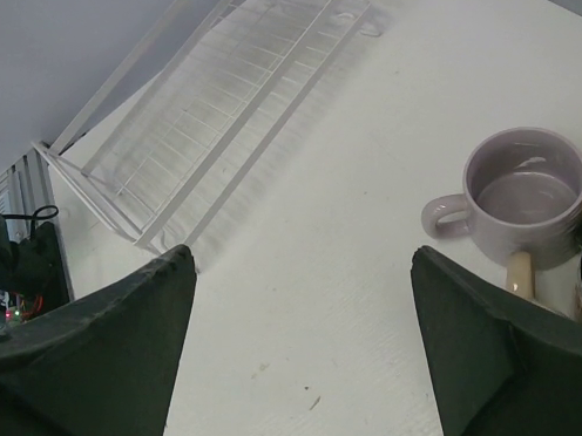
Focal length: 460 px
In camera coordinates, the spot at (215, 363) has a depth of 19.6 in.
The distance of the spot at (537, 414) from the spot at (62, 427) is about 2.9 in.
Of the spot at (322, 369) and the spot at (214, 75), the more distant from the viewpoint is the spot at (214, 75).
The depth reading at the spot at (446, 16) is 22.1 in.
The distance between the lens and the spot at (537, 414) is 2.7 in.
